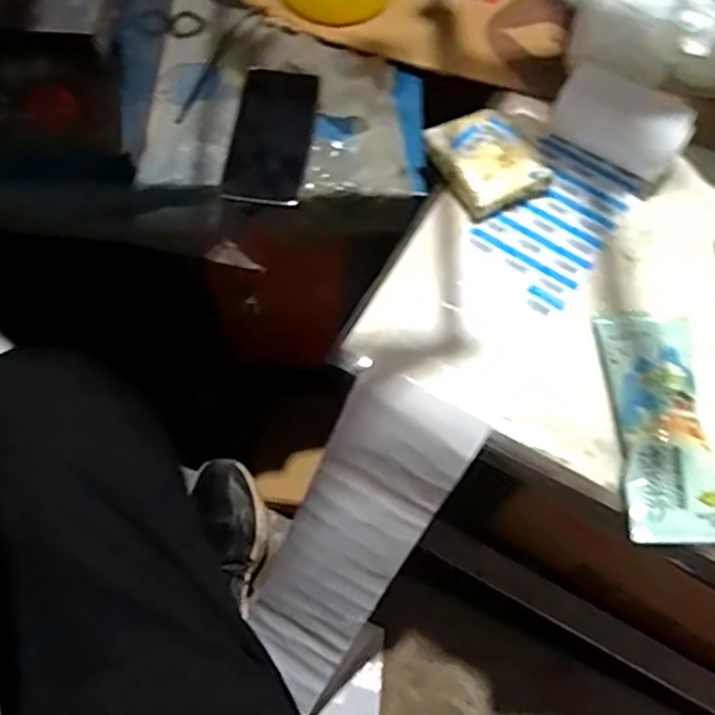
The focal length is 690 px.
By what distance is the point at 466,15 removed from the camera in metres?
0.745

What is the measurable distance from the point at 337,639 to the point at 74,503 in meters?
0.333

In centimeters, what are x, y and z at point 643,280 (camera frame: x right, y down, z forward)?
(25.0, -6.7, 59.6)

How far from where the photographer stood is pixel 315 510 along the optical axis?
25.16 inches

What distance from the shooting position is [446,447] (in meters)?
0.545

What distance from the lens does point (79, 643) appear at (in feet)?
1.573

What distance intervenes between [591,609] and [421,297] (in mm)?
627

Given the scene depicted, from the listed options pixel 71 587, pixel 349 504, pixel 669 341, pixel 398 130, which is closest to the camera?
pixel 71 587

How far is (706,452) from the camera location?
1.689 ft

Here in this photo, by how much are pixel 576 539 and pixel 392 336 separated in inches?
18.80

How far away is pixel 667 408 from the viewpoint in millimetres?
526

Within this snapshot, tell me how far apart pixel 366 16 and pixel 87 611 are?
63.5 cm

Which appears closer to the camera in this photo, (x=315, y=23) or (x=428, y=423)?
(x=428, y=423)

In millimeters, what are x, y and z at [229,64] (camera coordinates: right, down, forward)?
(-134, -307, 716)

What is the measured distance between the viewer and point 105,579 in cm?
49.3

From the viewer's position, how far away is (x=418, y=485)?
577 mm

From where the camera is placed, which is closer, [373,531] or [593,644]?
[373,531]

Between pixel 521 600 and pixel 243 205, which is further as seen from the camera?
pixel 521 600

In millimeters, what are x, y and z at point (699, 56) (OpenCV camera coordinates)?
(339, -299, 677)

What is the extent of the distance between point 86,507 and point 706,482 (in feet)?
1.509

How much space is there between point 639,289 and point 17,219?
62.7 centimetres

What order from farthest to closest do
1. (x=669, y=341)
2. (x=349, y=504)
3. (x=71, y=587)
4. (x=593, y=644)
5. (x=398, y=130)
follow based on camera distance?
(x=593, y=644)
(x=398, y=130)
(x=349, y=504)
(x=669, y=341)
(x=71, y=587)

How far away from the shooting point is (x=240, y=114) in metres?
0.667
